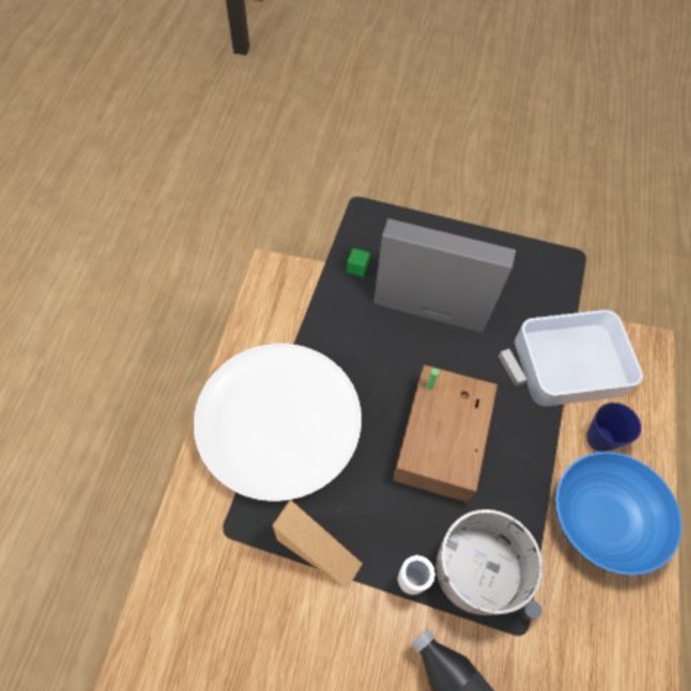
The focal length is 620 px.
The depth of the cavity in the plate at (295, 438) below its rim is 2.2 centimeters.
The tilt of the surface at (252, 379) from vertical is 88 degrees.
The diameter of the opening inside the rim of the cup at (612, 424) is 6.2 centimeters.
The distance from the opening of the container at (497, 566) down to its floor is 7.5 centimeters.
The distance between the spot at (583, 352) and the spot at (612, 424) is 13.3 centimeters.
